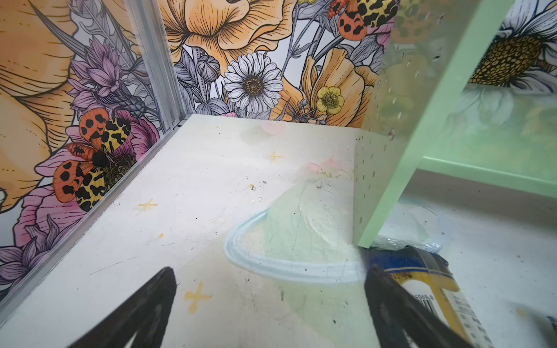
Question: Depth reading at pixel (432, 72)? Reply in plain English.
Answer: Roughly 12 cm from the viewpoint.

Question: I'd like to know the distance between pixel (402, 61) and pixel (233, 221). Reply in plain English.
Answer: About 24 cm, straight-line.

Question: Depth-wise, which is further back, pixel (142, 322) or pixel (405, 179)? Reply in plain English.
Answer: Pixel (405, 179) is farther.

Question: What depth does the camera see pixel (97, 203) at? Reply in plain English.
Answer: Pixel (97, 203) sits about 31 cm away.

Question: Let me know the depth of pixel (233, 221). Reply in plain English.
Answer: It's 24 cm away.

